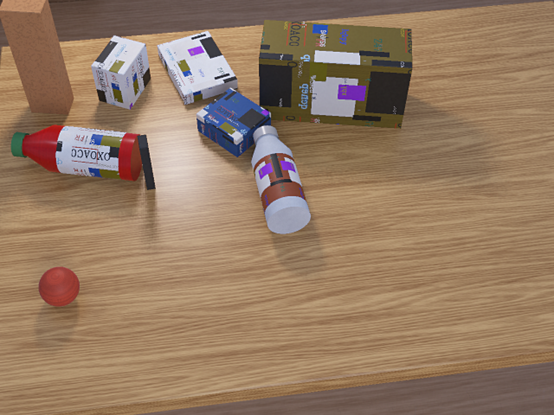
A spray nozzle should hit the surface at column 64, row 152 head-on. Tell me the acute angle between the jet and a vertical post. 47°
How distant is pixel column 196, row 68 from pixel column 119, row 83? 11.1 cm
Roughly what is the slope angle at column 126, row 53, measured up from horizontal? 0°
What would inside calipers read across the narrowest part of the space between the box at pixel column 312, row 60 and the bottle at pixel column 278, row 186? 4.4 cm
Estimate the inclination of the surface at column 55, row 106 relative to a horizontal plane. 90°
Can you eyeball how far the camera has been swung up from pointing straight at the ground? 38°
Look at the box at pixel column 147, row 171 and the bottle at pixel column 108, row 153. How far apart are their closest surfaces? 0.8 cm
